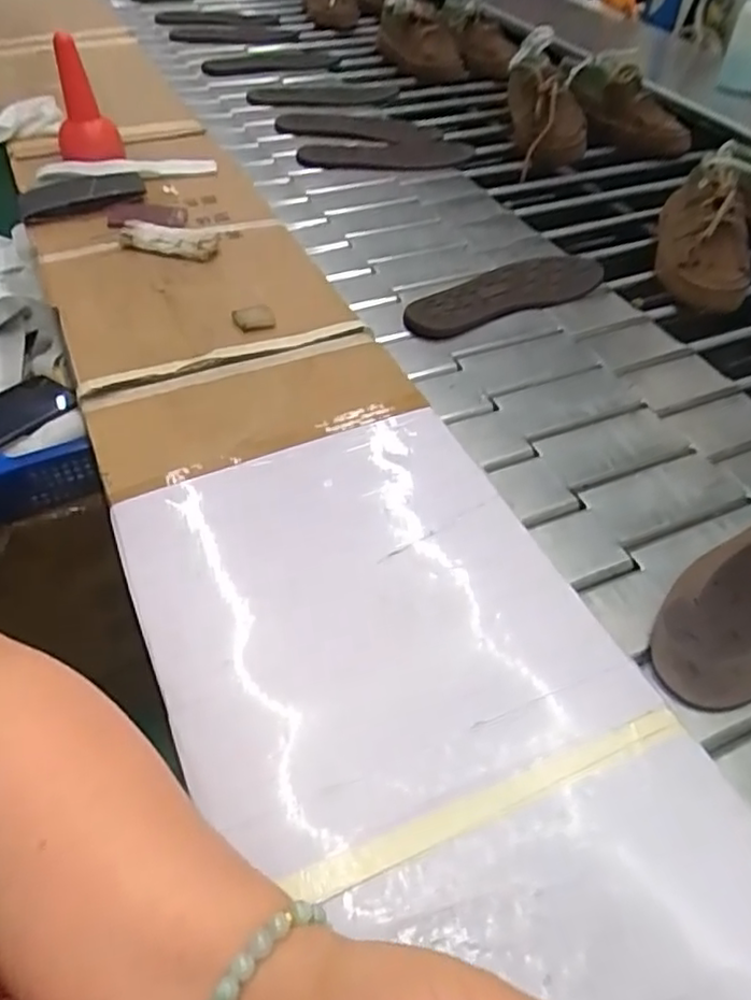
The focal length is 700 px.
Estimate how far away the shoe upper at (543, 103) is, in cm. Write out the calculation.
Edge pixels: (535, 28), (560, 167)
True size ≈ 21.0 cm
Size in the image = √((560 - 535)² + (167 - 28)²) = 141 px
Distance from the camera = focal length × true size / size in the image = 700 × 21.0 / 141 = 104.3 cm
